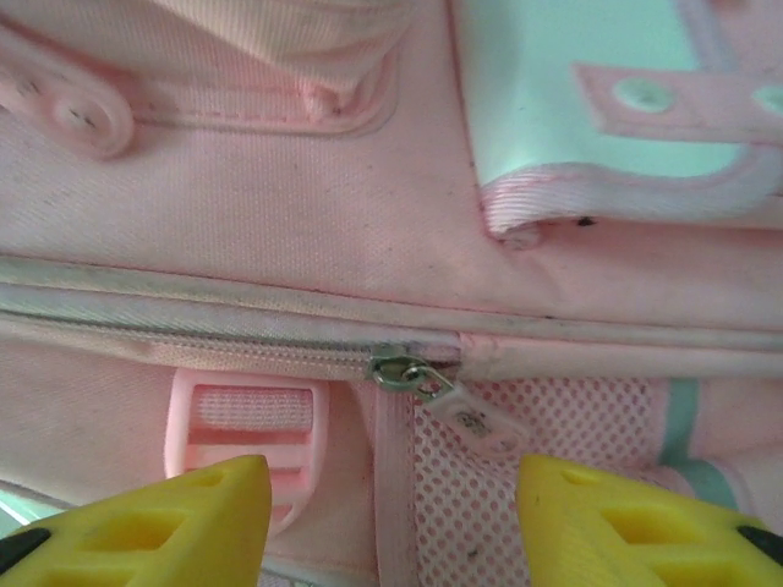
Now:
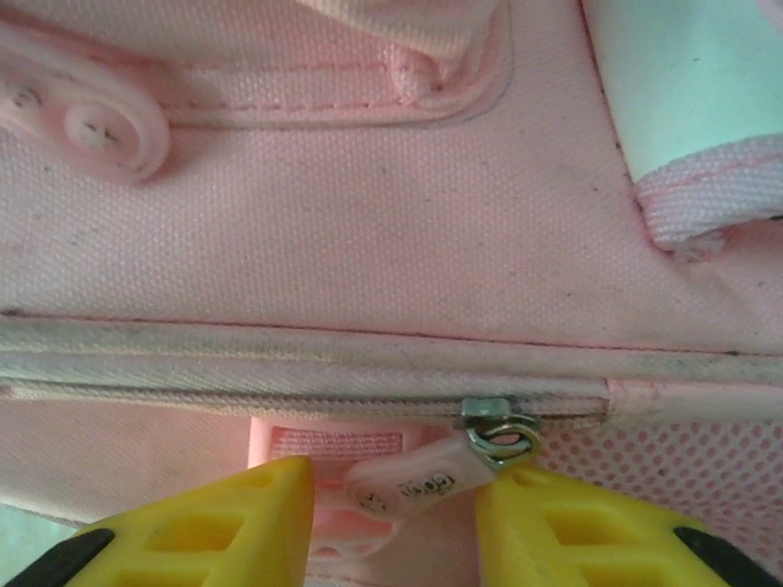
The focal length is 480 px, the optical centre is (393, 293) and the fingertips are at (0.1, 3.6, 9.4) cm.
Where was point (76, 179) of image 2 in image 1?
[53, 155]
